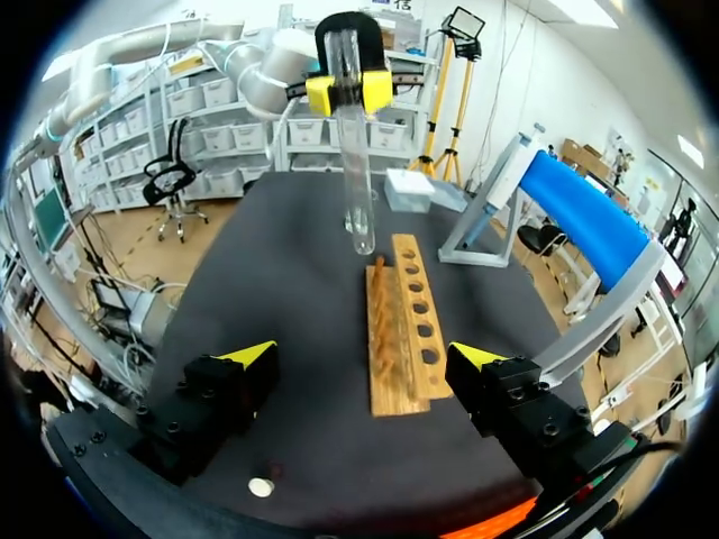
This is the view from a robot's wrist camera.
* **the surface at (466,122) → the surface at (412,64) length:** 81.8 centimeters
* **d(the surface at (398,350), the surface at (538,152)):** 33.9 centimeters
* **closer: the surface at (412,64) or the surface at (404,229):** the surface at (404,229)
* **depth of the surface at (538,152):** 23.9 centimeters
* **line length the surface at (404,229) to the surface at (234,222):** 39.3 centimeters
* **depth to the surface at (294,437):** 20.3 centimeters
* **closest to lens, the surface at (466,122) or the surface at (234,222):** the surface at (234,222)
* **the surface at (398,350) camera distance:** 28.9 centimeters
